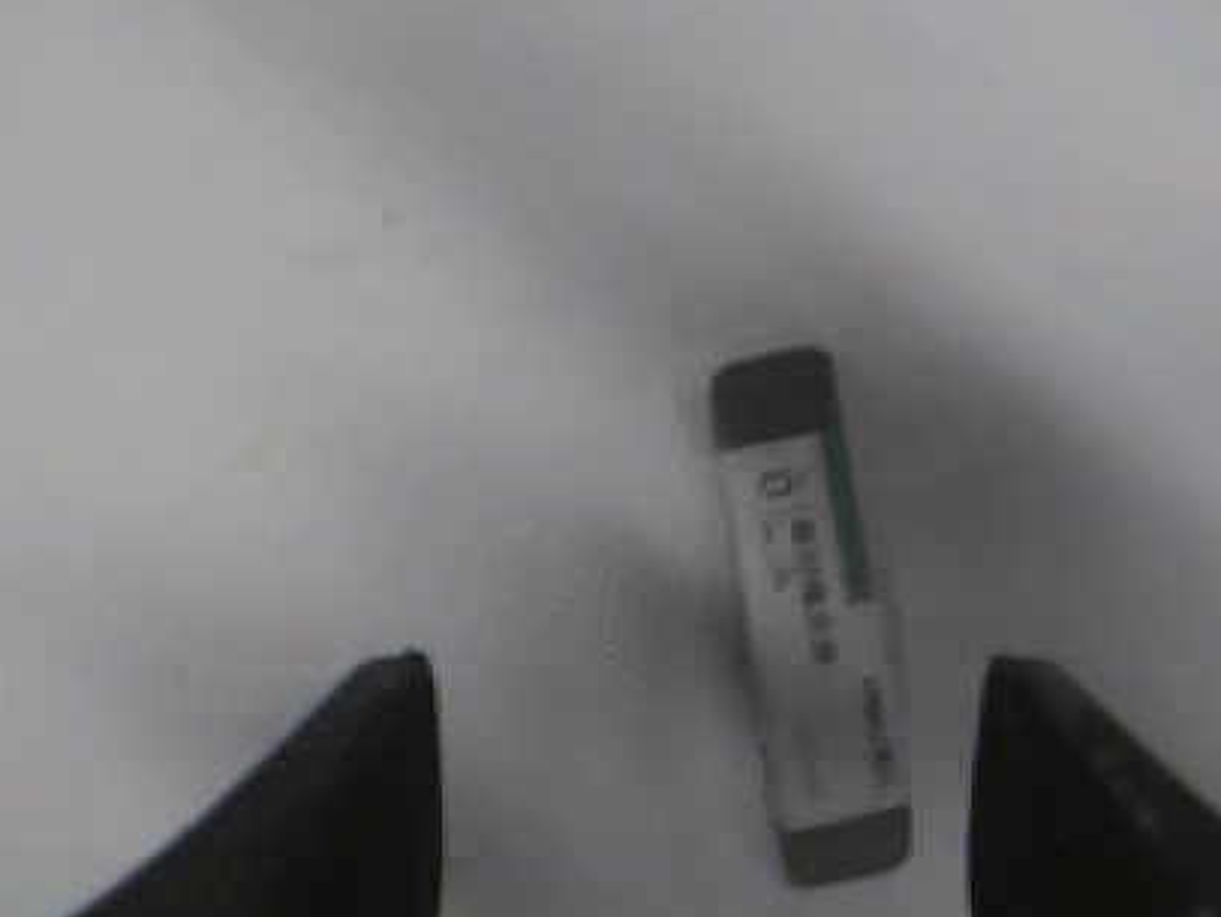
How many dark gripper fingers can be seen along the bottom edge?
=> Two fingers
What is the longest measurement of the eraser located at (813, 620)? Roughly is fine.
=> Maybe 6 cm.
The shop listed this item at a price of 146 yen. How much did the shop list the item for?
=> 146 yen
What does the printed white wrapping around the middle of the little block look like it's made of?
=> It looks like paper or thin card.
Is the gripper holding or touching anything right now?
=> It doesn't appear to be holding anything, as its fingers are open with space between them.
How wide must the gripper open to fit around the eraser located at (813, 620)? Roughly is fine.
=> Close to 2 cm.
